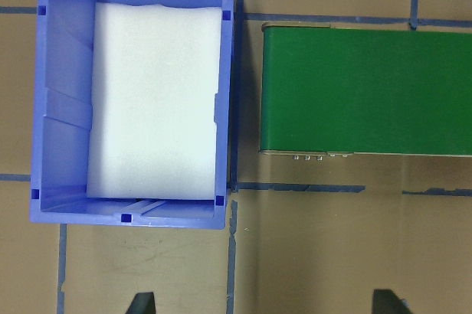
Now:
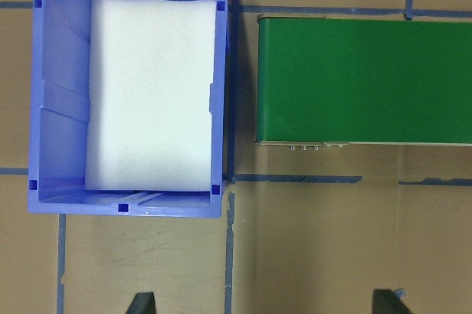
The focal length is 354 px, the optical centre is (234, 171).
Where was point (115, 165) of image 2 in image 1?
[117, 172]
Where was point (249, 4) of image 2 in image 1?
[253, 11]
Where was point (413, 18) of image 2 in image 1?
[417, 28]
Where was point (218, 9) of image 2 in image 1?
[224, 19]
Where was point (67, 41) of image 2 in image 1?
[70, 48]
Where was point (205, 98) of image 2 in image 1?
[209, 106]
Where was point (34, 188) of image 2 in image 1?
[36, 197]
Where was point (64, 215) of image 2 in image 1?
[65, 225]
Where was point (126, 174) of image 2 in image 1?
[128, 182]
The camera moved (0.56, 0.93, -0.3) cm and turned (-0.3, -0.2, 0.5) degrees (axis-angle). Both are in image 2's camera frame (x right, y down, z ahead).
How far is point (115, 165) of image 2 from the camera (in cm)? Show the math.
Match in image 1: (117, 172)
Lens distortion: small
Without the rotation = (117, 172) rotated by (0.3, 0.2, -0.5) degrees = (118, 171)
Shift in y = 171 − 165 = 6 px, too small to triangulate
Depth by eye ≈ 47.9 cm
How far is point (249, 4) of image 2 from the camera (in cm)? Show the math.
Match in image 1: (253, 11)
Lens distortion: small
Without the rotation = (253, 11) rotated by (0.3, 0.2, -0.5) degrees = (253, 9)
Shift in y = 9 − 4 = 5 px, too small to triangulate
Depth by eye ≈ 49.7 cm
